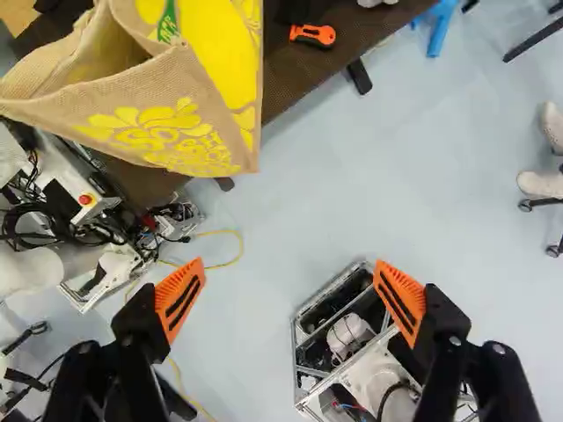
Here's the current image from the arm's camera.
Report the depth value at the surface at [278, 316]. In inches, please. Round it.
49
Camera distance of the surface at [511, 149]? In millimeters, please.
1116
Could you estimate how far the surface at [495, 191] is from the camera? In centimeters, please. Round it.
114
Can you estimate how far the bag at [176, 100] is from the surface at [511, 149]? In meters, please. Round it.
1.64
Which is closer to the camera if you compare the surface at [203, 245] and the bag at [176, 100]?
bag at [176, 100]
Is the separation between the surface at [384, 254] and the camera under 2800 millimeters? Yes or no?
Yes.
